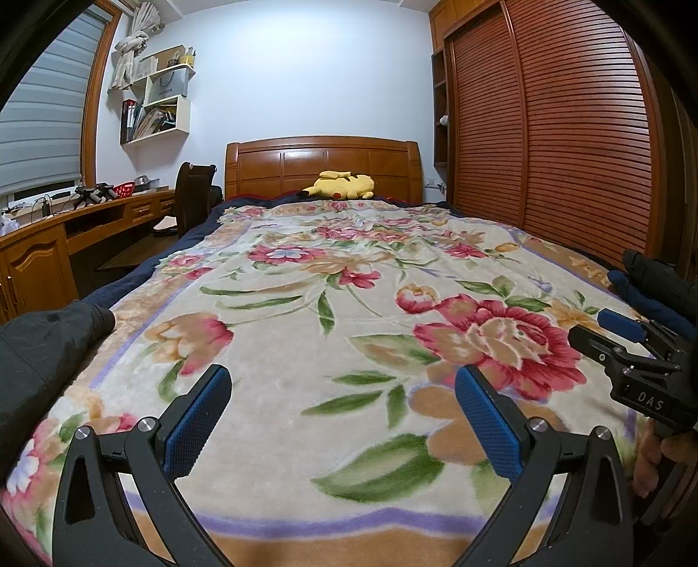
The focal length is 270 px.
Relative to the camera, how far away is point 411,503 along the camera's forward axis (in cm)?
13.3

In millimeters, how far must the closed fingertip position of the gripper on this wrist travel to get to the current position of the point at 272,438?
114

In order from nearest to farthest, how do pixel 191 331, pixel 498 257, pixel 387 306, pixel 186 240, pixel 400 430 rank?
1. pixel 400 430
2. pixel 191 331
3. pixel 387 306
4. pixel 498 257
5. pixel 186 240

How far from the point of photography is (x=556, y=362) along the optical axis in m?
0.255

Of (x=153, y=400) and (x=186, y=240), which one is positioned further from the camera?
(x=186, y=240)

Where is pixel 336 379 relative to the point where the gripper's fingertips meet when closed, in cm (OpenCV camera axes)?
(-0.5, 4.9, 13.0)

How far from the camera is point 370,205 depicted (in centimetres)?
145.4

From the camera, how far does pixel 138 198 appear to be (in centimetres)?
112.8

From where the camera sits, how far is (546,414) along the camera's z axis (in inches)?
7.24

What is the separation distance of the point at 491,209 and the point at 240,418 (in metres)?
1.433

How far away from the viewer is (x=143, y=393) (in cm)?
21.2

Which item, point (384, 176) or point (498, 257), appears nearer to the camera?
point (498, 257)

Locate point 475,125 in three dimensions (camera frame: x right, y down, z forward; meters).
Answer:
(0.768, -0.974, 1.184)

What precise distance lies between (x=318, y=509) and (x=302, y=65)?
2.184 meters

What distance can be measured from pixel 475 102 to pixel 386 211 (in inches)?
35.34

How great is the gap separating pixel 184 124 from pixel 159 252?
1062mm

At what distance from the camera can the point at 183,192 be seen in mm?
987

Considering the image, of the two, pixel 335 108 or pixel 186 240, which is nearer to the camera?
pixel 186 240

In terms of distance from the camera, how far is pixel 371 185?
1.563 meters

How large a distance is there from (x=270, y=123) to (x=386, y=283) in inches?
64.79

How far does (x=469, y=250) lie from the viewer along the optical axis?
0.689 m

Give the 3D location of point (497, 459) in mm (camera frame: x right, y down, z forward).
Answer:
(51, 54, 66)

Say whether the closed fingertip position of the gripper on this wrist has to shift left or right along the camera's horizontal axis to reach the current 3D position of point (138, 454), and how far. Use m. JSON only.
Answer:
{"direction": "left", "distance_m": 0.057}

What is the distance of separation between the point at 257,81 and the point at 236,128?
39.1cm

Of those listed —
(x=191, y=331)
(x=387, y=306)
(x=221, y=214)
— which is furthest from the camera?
(x=221, y=214)

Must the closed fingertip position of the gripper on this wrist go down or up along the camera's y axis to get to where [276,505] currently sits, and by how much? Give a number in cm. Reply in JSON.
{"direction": "down", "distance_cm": 10.3}

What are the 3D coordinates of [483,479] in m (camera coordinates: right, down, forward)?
(0.101, 0.132, 0.140)
